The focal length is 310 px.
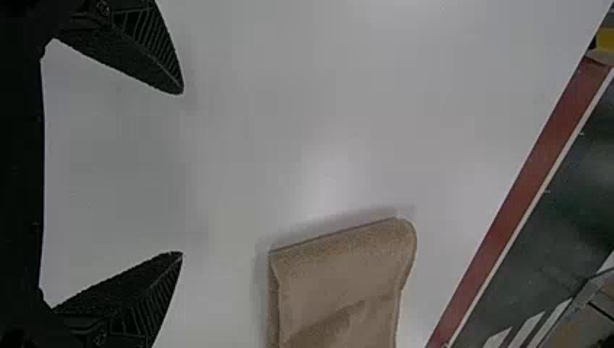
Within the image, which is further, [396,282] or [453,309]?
[453,309]

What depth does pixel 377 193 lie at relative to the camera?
34.9 centimetres

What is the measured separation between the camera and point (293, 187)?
0.29 metres

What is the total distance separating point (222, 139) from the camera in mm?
239

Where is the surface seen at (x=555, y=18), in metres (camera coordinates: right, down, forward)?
(0.281, -0.175, 0.351)

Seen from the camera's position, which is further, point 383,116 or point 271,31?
point 383,116

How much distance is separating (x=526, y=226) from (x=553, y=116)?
1.15 metres

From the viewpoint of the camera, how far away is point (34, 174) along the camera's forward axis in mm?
91

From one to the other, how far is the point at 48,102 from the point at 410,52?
27.2 centimetres

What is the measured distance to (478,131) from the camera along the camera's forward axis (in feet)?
1.26

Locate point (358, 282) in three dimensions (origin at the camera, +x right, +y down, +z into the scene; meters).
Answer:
(0.060, 0.128, 0.367)

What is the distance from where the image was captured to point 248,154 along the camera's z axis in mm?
254

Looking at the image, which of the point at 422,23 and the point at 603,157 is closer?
the point at 422,23

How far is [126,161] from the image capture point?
0.701ft

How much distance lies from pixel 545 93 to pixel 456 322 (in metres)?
3.31

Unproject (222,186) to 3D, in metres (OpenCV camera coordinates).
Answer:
(-0.069, 0.011, 0.257)

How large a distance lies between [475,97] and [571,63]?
176mm

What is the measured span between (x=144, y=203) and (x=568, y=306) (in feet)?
23.22

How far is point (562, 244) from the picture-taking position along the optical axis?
3.58 meters

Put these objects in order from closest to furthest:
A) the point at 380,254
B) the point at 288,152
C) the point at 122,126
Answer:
the point at 122,126 < the point at 288,152 < the point at 380,254

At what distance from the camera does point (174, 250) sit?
26.2 cm

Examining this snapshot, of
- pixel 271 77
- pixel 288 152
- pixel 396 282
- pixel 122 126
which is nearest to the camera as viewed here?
pixel 122 126

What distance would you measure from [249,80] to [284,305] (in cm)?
22.4
